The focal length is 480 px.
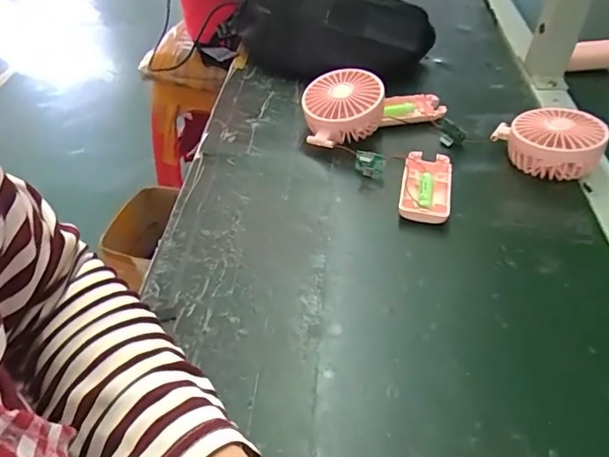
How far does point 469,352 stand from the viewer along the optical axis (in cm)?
34.8

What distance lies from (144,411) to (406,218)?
287mm

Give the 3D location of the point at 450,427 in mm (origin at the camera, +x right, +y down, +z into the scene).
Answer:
(95, 129, 313)

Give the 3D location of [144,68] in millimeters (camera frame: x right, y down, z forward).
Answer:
(-358, -356, 1073)

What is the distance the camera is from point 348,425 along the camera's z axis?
31.4 centimetres

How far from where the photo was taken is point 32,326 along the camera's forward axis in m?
0.281

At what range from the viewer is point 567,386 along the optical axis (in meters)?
0.328

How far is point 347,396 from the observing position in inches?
12.90

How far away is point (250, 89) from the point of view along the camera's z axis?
612 millimetres

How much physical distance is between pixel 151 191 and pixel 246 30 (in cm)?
51.5

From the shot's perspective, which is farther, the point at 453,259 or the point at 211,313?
the point at 453,259

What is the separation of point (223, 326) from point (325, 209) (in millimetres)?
155

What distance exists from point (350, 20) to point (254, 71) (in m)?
0.139

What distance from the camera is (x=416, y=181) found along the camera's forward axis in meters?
0.479

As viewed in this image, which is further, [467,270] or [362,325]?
[467,270]

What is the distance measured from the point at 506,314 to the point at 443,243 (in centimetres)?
8.3

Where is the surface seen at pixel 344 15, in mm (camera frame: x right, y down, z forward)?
(51, -272, 616)

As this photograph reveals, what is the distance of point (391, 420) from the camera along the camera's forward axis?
0.317 meters

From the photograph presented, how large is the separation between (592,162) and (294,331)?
346 mm

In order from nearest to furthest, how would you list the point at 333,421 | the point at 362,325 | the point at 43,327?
the point at 43,327, the point at 333,421, the point at 362,325

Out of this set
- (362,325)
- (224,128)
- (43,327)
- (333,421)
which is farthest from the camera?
(224,128)

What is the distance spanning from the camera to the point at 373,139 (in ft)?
1.822

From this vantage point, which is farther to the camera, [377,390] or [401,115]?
[401,115]
